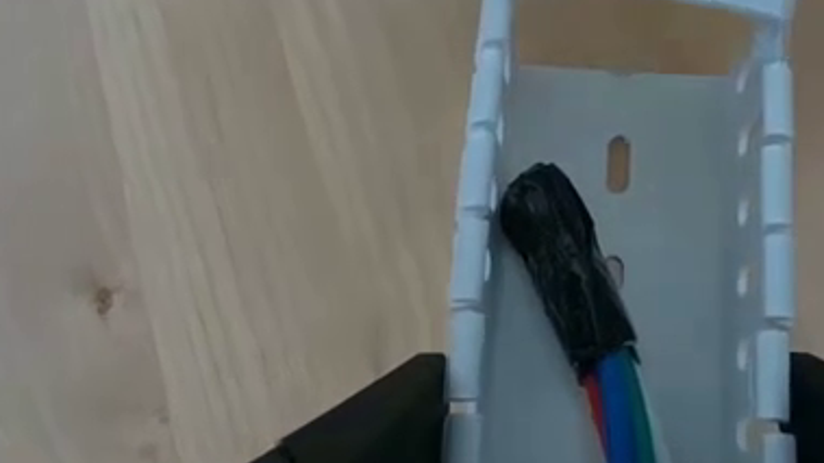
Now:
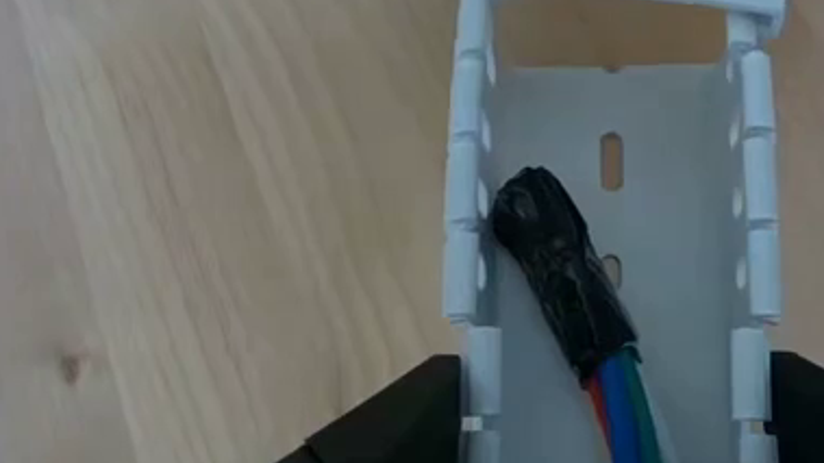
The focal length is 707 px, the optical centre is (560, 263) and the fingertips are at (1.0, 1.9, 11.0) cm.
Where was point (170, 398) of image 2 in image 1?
[204, 338]
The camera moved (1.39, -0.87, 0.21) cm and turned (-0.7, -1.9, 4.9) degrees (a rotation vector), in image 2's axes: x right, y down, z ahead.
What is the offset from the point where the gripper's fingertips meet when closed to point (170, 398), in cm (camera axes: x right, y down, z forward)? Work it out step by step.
Same point in image 1: (204, 338)
Lens distortion: small
With the camera's turn undone = (204, 338) rotated by (0.7, 1.9, -4.9) degrees = (241, 357)
Shift in x = 241 - 170 = 71 px
Pixels from centre = 241 - 560 = -319 px
Depth = (focal length · move right - pixels from centre · move ahead) / shift = (707 · 1.39 - (-319) · 0.21) / 71 = (982.73 - (-66.99)) / 71 = 1049.72 / 71 = 14.8 cm
Right of the camera = (x - centre x) · depth / focal length = (170 - 560) · 14.8 / 707 = -8.2 cm
Down from the camera = (y - centre y) · depth / focal length = (398 - 263) · 14.8 / 707 = 2.8 cm
Offset = (right, down, depth) - fingertips = (-8.2, 2.8, 14.8) - (1.0, 1.9, 11.0) = (-9.2, 0.9, 3.8) cm
Would the fingertips close on that exact spot? no
